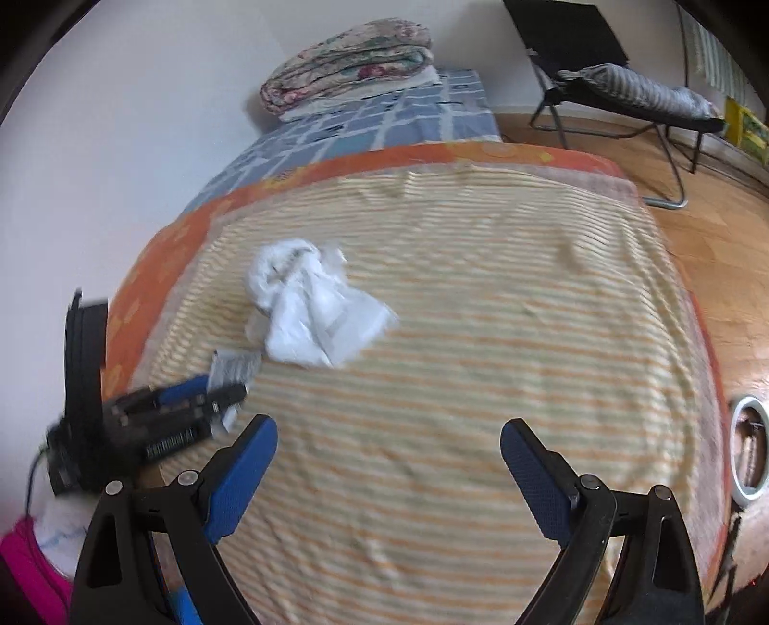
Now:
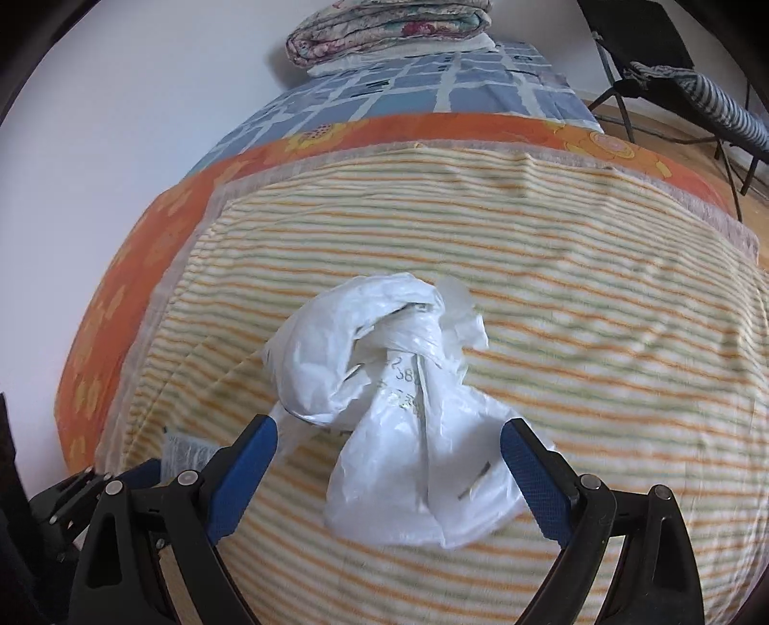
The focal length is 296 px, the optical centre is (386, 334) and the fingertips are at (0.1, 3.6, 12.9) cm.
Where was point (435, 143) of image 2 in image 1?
[359, 174]
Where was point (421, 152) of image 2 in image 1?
[346, 183]
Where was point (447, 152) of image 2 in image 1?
[361, 180]
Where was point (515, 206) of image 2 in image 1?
[394, 205]
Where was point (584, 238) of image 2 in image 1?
[435, 213]
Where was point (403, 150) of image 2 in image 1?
[336, 183]
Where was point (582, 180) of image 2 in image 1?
[448, 179]
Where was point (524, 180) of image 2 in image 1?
[404, 188]
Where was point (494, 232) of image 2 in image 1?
[377, 221]
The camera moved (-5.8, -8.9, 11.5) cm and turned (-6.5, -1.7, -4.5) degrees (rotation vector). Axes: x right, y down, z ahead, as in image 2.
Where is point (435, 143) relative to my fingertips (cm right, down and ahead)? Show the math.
Match in image 1: (359, 174)
Lens distortion: too large to triangulate
Depth by eye ≈ 21.8 cm
Right of the camera ≈ 4.3 cm
Down from the camera ≈ -16.7 cm
Offset = (right, down, depth) - fingertips = (4.3, -16.7, 21.8) - (0.1, 3.6, 12.9) = (4.2, -20.3, 8.9) cm
Would closing now pinch that exact spot? no
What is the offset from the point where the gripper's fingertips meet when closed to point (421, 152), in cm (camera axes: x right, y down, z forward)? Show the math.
Match in image 1: (346, 183)
Lens distortion: too large to triangulate
Depth by eye ≈ 21.6 cm
Right of the camera ≈ 3.0 cm
Down from the camera ≈ -15.4 cm
Offset = (right, down, depth) - fingertips = (3.0, -15.4, 21.6) - (0.1, 3.6, 12.9) = (2.9, -19.0, 8.7) cm
Would closing now pinch that exact spot? no
